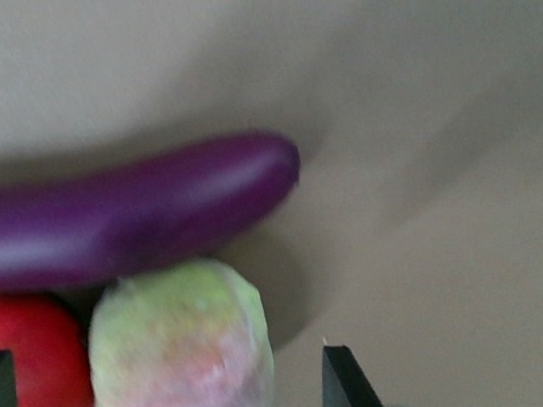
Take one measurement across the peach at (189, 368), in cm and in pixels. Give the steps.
Physical size ≈ 6.2 cm
Opposite edges: (94, 386), (271, 353)
Apparent size = sqrt((271 - 94)^2 + (386 - 353)^2) = 180 px
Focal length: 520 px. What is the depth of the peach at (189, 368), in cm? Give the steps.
Depth = focal length * physical size / apparent size = 520 * 6.2 / 180 = 17.9 cm
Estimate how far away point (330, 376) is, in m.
0.14
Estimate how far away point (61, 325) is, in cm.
19.2
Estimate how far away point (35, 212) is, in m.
0.18
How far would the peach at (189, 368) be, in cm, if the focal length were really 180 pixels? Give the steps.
Depth = focal length * physical size / apparent size = 180 * 6.2 / 180 = 6.2 cm
